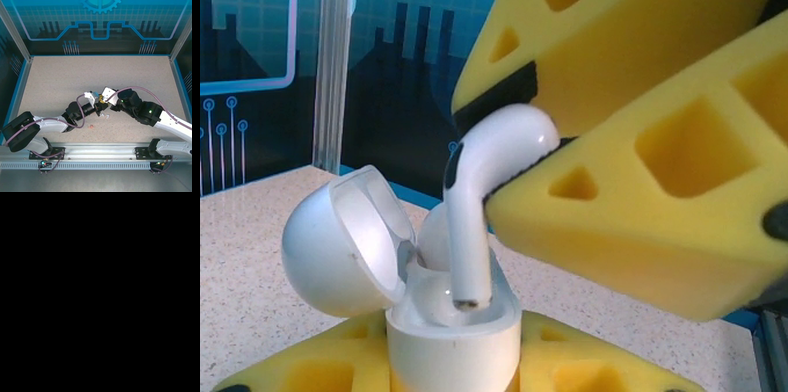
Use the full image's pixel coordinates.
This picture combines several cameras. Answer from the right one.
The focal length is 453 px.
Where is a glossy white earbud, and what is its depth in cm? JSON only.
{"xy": [487, 191], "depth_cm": 6.6}
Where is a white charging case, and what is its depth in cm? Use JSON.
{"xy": [451, 359], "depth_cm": 6.0}
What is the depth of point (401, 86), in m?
0.764
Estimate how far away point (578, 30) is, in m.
0.066
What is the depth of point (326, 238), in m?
0.066
